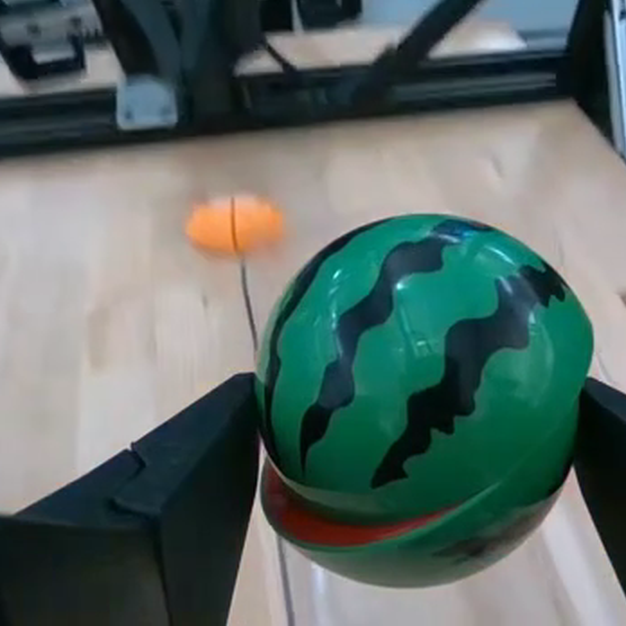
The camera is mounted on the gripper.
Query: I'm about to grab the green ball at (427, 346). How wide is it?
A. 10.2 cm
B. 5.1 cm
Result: B.
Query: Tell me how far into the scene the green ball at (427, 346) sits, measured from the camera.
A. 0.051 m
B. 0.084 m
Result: B.
